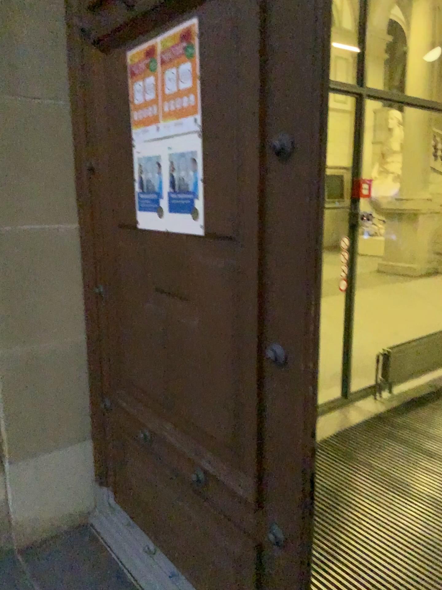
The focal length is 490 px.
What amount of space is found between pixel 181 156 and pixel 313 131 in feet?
1.86

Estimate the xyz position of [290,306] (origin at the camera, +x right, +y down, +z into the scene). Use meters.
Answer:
(0.17, 0.04, 1.20)

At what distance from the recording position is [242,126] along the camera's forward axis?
1.29 metres

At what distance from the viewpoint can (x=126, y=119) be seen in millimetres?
1774

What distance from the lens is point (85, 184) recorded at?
2.11m

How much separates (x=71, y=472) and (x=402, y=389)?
8.96 feet

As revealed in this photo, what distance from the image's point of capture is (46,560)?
2.16 m

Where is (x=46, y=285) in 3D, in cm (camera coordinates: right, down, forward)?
(-76, -1, 212)

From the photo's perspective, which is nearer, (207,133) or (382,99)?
(207,133)

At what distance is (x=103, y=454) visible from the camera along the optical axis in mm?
2320

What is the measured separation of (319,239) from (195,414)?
0.81 metres

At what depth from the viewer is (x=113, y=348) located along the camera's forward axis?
83.0 inches

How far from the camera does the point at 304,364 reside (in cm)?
117

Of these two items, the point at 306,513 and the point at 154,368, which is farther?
the point at 154,368

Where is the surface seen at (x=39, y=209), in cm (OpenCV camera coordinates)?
(-76, -33, 206)

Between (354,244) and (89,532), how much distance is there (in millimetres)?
2582

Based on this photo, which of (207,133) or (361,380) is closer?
(207,133)

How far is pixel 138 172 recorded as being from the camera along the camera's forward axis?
1.75 metres

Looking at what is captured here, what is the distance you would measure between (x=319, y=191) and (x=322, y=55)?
288 millimetres

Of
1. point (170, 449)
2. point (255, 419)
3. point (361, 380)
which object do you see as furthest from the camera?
point (361, 380)

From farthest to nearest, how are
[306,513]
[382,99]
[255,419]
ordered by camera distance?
[382,99]
[255,419]
[306,513]

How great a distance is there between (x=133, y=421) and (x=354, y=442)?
1.79 m

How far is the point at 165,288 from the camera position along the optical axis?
1.71 m
